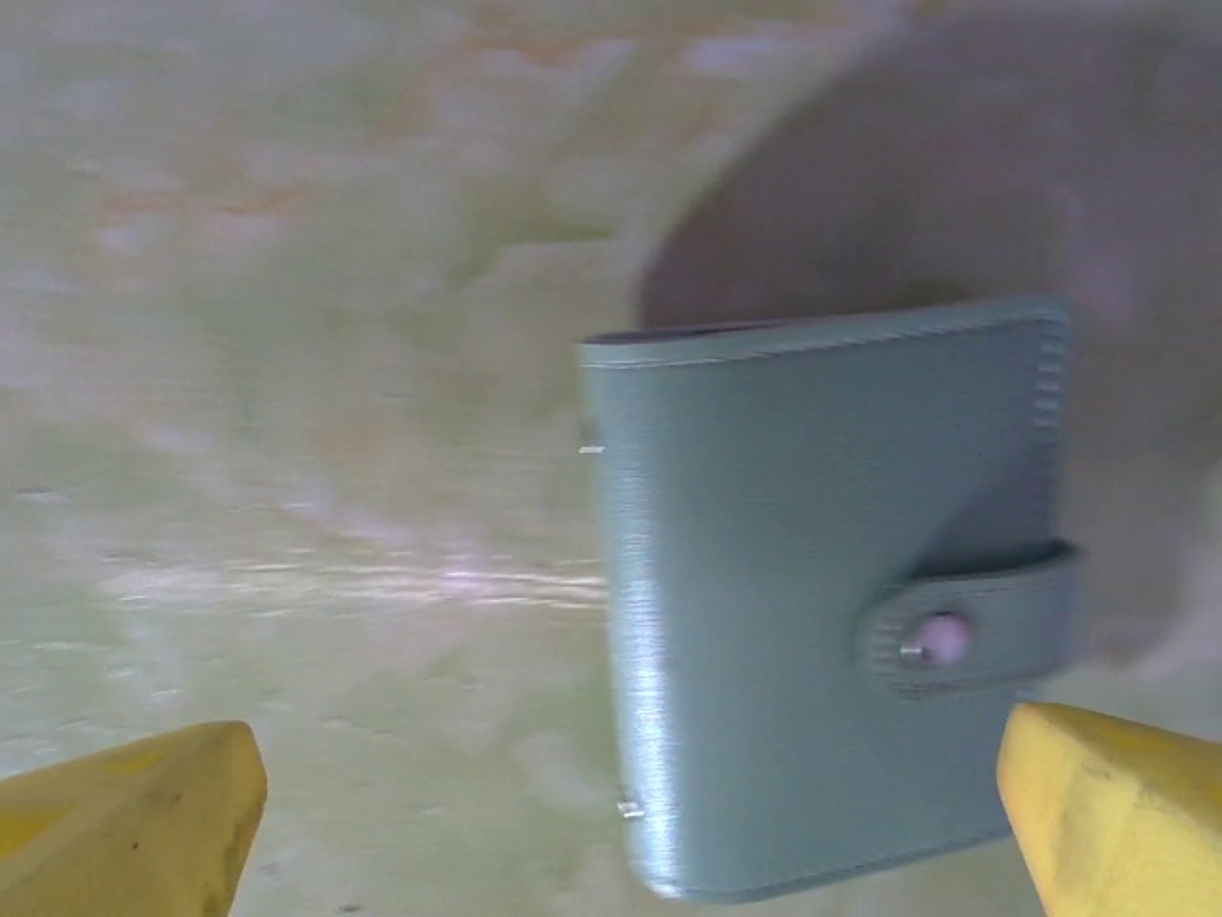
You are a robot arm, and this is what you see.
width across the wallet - 7.8 cm
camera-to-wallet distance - 11.7 cm
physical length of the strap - 3.8 cm
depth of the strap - 12.3 cm
